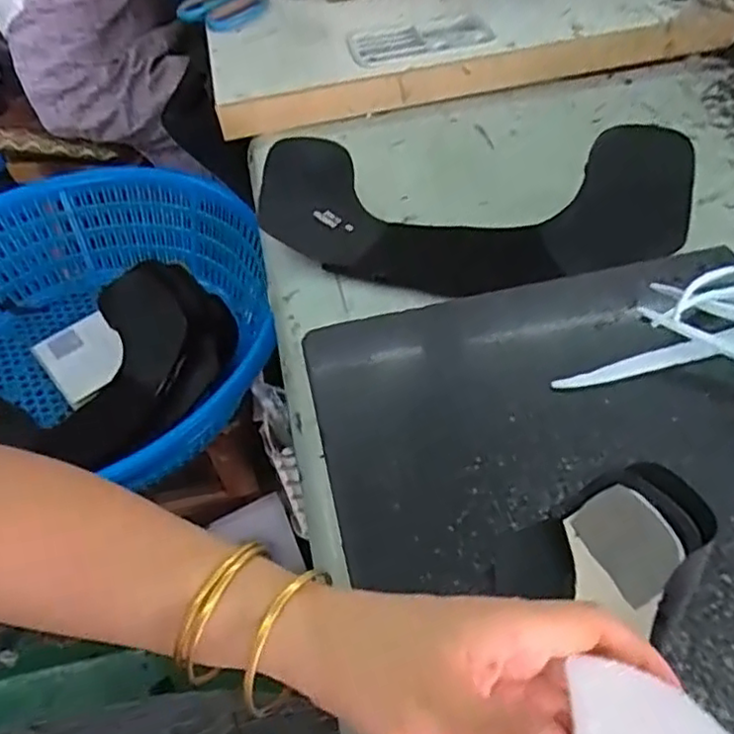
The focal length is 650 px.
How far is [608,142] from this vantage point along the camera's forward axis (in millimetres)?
492

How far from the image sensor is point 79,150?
1.131 metres

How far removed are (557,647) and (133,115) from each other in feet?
3.514

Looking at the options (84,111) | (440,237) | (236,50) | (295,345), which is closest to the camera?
(295,345)

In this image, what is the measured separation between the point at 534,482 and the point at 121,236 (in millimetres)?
824

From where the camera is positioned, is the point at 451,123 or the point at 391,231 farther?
the point at 451,123

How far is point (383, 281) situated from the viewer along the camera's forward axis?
49.7cm

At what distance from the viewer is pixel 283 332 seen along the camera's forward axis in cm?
47.7

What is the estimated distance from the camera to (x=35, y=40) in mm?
1081

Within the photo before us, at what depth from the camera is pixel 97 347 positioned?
0.860 metres

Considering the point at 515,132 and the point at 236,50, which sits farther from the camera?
the point at 236,50

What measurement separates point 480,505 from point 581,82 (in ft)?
1.752

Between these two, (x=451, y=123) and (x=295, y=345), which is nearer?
(x=295, y=345)

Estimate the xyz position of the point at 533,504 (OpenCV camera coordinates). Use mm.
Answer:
(84, 70, 331)

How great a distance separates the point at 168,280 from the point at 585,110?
472 millimetres

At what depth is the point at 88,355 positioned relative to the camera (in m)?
0.860

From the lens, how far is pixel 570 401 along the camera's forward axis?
1.231 ft

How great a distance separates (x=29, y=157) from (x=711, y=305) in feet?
3.750

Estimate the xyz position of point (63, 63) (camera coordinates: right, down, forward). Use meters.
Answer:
(-0.496, -0.496, 1.071)

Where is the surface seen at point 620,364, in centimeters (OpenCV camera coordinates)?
(14.9, -0.1, 38.5)

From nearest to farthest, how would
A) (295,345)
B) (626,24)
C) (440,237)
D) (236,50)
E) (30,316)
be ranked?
1. (295,345)
2. (440,237)
3. (626,24)
4. (236,50)
5. (30,316)

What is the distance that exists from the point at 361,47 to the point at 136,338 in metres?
0.400

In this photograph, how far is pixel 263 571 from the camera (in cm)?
25.9
